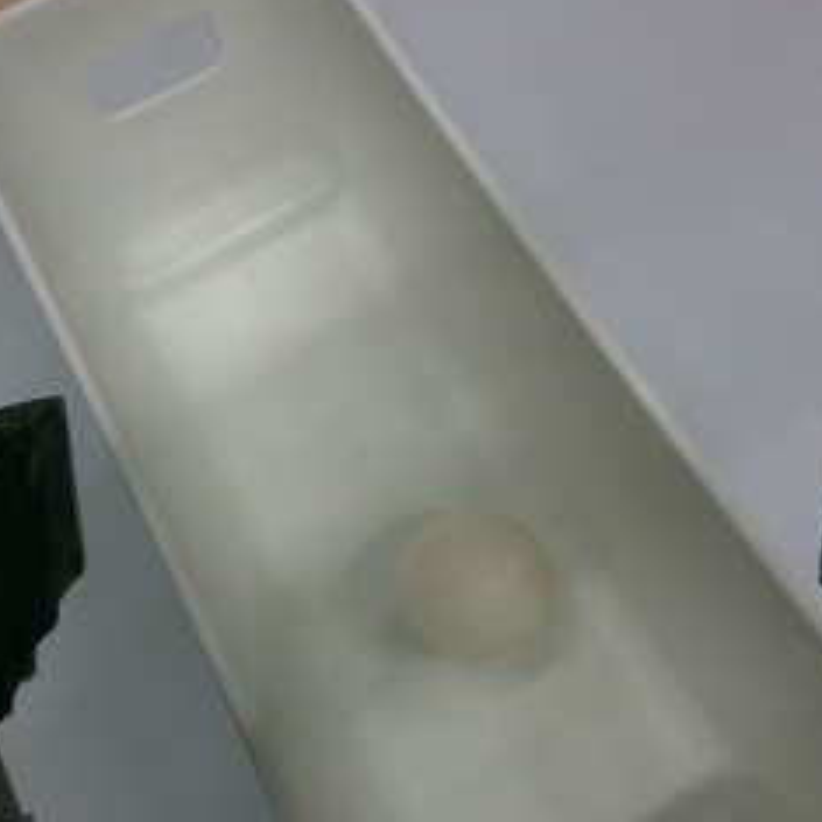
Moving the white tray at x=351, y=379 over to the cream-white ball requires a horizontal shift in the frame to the right.
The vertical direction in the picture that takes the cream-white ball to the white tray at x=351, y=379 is up.
